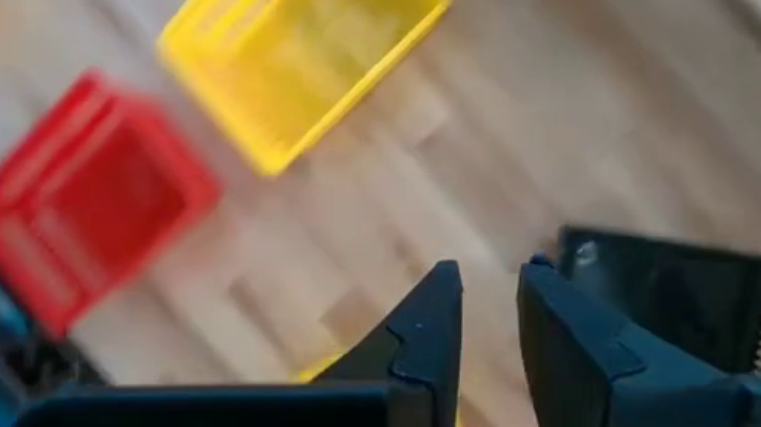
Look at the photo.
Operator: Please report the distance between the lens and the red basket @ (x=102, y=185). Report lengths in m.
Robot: Depth: 0.38 metres.
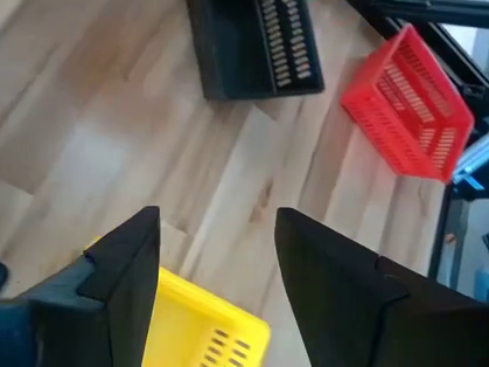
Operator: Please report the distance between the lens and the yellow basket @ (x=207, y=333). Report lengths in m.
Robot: Depth: 0.32 metres.
